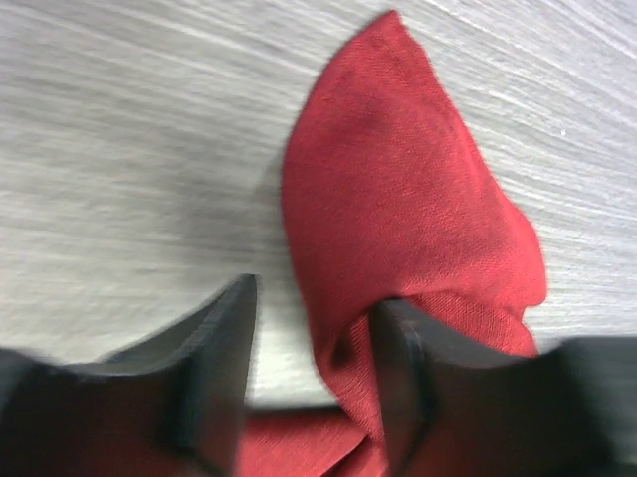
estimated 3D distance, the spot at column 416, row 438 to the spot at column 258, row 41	0.133m
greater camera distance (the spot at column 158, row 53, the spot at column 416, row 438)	the spot at column 158, row 53
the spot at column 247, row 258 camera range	0.159m
